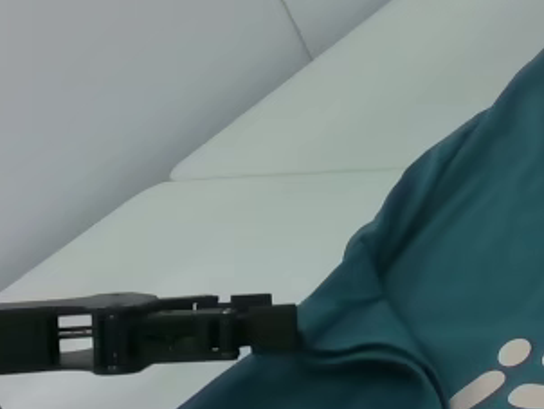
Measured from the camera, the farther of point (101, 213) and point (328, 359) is point (101, 213).
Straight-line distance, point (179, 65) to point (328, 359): 54.2 cm.
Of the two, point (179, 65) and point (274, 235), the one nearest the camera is point (274, 235).
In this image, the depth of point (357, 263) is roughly 52.4 cm.
